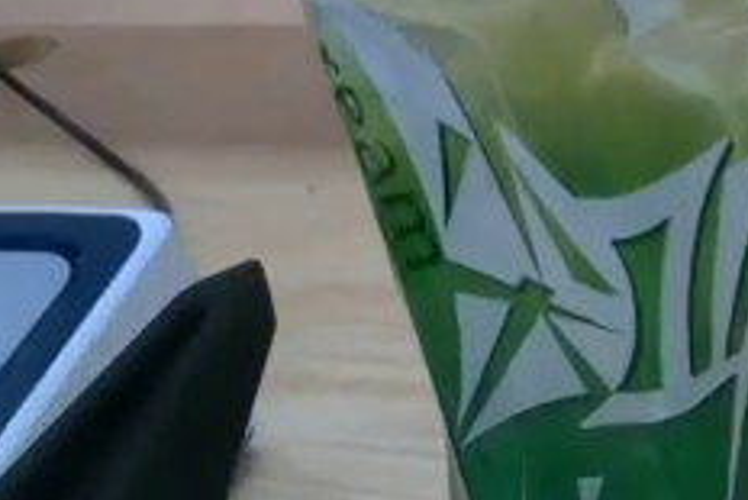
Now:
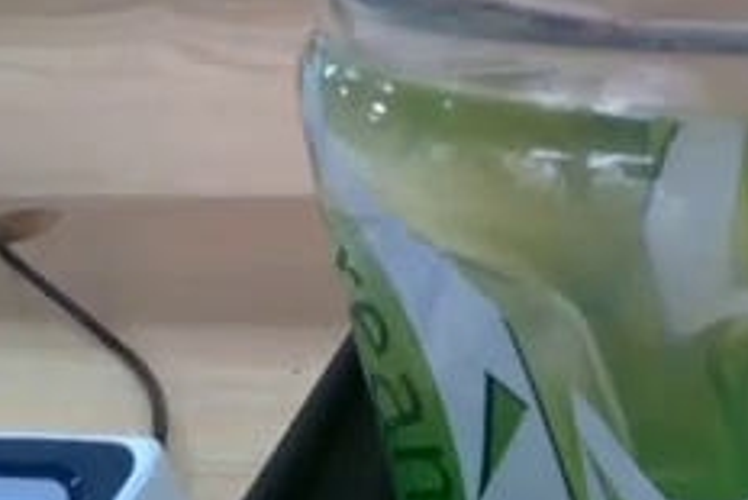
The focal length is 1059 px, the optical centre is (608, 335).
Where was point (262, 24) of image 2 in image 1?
out of view
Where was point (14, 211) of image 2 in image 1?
[7, 39]
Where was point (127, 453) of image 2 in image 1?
[133, 225]
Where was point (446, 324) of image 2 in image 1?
moved
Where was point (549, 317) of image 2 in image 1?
moved
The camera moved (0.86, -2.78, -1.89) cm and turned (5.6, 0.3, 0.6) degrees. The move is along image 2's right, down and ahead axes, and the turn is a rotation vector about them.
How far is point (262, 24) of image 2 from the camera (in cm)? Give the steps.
In image 1: out of view, so can't triangulate
Depth: about 51.2 cm
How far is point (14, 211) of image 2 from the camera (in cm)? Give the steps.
In image 1: (7, 39)
Lens distortion: small
With the camera's turn undone = (7, 39) rotated by (-5.6, -0.3, -0.6) degrees = (10, 153)
Shift in y = 153 - 211 = -58 px
Pixels from centre = 153 - 335 = -182 px
Depth = (focal length * move down - pixels from centre * move ahead) / shift = (1059 * (-2.78) - (-182) * (-1.89)) / (-58) = (-2944.02 - 343.98) / (-58) = -3288 / (-58) = 56.7 cm
